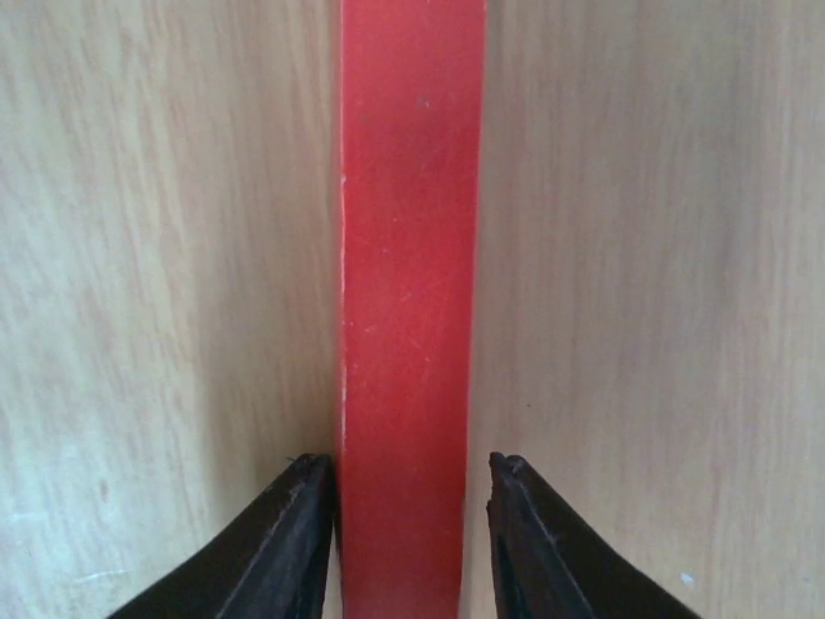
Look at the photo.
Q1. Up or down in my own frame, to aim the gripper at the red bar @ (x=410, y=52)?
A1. up

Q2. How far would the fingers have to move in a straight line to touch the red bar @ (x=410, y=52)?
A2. 74 mm

